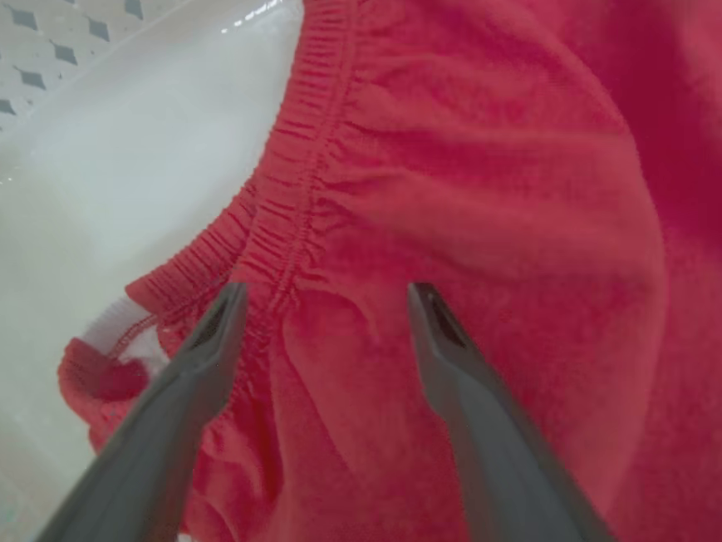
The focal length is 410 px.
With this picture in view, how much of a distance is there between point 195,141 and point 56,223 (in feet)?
0.199

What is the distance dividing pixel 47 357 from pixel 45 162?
7.5 cm

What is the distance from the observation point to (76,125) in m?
0.135

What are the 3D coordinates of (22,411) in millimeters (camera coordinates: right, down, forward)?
(-133, 56, 143)

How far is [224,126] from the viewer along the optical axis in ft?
0.488

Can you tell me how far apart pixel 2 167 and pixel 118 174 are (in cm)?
4.0

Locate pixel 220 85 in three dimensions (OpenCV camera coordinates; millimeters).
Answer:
(-52, -69, 145)

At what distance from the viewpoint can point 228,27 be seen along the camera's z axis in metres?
0.143

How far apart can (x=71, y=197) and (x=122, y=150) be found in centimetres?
2.6

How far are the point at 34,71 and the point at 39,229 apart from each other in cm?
5.6

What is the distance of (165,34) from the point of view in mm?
135

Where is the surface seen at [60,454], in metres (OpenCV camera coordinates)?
(-0.120, 0.073, 0.146)

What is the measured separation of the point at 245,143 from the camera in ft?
0.501

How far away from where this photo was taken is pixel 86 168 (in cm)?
13.9

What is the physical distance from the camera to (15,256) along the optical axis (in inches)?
5.40

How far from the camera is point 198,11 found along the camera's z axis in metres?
0.135

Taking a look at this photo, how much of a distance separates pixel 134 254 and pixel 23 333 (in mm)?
53

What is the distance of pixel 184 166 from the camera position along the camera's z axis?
0.148 metres

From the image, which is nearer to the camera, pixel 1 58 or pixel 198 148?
pixel 1 58

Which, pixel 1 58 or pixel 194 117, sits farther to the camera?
pixel 194 117
